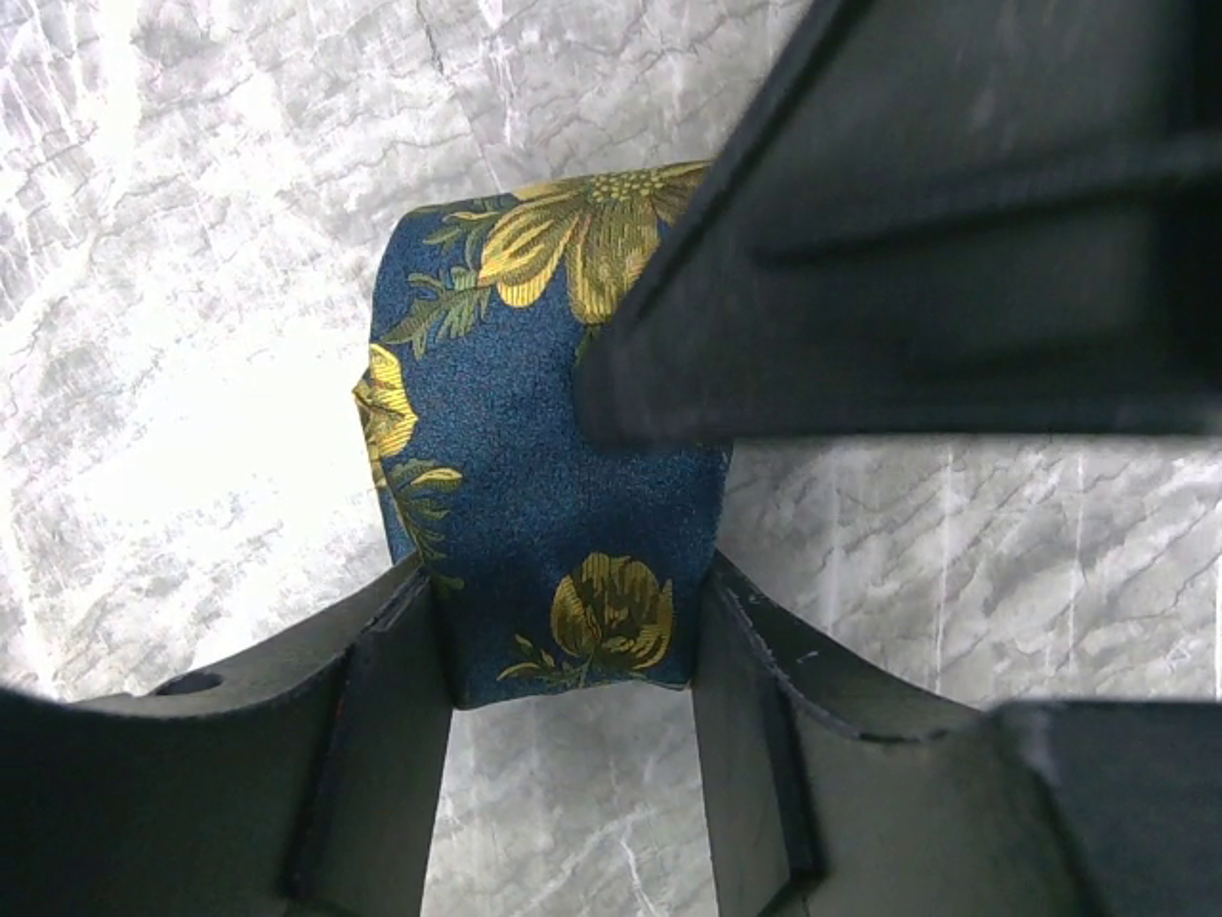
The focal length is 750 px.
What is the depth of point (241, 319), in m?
0.161
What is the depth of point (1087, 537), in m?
0.185
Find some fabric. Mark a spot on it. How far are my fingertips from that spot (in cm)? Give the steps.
Where the fingertips would meet: at (578, 552), depth ≈ 14.9 cm
Fabric: at (566, 553), depth ≈ 11.7 cm
Forward = object depth - fingertip depth = 11.7 - 14.9 = -3.2 cm
Right of the fingertips ≈ -0.1 cm
Down from the fingertips ≈ -0.4 cm
Total distance = √(forward² + right² + down²) = √((-3.2)² + (-0.1)² + (-0.4)²) = 3.2 cm
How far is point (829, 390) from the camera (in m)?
0.086
